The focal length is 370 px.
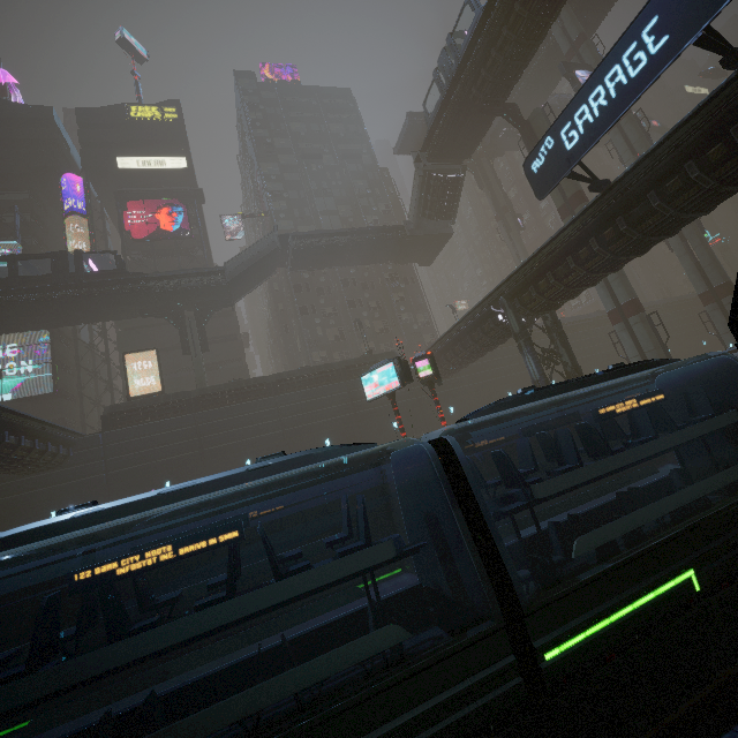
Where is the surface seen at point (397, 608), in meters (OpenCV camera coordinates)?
(0.55, 4.64, 7.16)

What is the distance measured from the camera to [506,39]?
80.4 feet

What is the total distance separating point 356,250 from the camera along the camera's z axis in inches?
1543

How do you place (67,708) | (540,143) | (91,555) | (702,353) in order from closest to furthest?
(67,708) → (91,555) → (540,143) → (702,353)

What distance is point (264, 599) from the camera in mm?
4660

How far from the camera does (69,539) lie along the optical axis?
76.7 ft

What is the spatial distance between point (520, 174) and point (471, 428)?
70507 millimetres

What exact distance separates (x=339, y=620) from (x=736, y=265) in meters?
83.3

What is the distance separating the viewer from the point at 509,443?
47.5 ft

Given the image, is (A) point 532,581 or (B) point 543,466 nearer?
(A) point 532,581

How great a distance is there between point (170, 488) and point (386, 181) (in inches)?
2300

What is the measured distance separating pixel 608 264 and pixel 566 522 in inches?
522

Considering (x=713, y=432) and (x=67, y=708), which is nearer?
(x=67, y=708)

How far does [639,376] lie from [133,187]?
180ft

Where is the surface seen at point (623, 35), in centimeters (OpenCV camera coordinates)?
(789, -1035, 1145)

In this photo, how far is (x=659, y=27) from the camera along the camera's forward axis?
1058 centimetres

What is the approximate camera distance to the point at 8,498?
23219mm

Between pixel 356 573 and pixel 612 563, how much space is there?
403 centimetres

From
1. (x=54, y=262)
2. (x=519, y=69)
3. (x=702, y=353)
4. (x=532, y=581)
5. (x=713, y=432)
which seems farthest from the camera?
(x=702, y=353)

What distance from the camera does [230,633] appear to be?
31.7ft

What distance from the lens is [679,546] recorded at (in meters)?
6.27

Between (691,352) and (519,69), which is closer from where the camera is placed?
(519,69)

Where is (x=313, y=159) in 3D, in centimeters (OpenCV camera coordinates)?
(-773, -2894, 5103)
